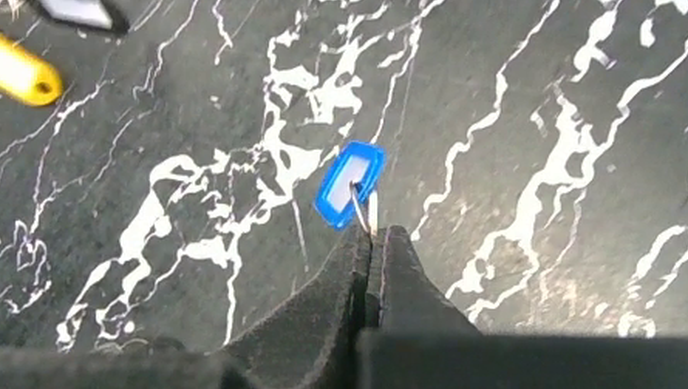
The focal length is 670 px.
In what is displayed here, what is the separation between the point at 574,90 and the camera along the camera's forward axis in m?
0.28

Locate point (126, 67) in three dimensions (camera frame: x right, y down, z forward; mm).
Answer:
(-97, -58, 309)

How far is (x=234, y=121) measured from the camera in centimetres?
29.7

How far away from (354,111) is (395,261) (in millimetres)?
181

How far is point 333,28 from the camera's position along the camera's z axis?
0.30 metres

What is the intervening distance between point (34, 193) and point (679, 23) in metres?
0.29

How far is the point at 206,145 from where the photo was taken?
0.30 m

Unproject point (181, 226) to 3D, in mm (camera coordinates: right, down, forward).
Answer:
(-68, 13, 293)

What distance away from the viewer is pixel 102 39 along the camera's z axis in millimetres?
314

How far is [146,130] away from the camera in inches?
11.93

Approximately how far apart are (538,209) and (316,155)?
0.10 meters

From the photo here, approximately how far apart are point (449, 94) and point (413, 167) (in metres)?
0.04

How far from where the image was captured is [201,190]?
11.59 inches

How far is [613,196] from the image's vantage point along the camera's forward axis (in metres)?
0.27

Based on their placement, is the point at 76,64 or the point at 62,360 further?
the point at 76,64

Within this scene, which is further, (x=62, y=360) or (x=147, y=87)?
(x=147, y=87)

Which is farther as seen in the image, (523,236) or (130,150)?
(130,150)

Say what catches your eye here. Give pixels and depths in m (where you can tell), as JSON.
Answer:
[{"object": "black-headed key", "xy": [81, 10], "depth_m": 0.313}, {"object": "blue-headed key", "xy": [350, 181]}, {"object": "yellow-headed key", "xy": [0, 64], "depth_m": 0.300}]
